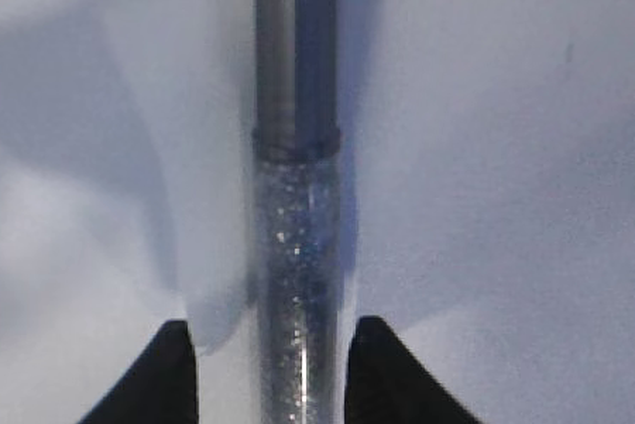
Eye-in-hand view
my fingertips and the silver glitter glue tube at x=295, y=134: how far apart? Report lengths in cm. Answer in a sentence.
The separation between the fingertips and the silver glitter glue tube at x=295, y=134 measures 3.8 cm.
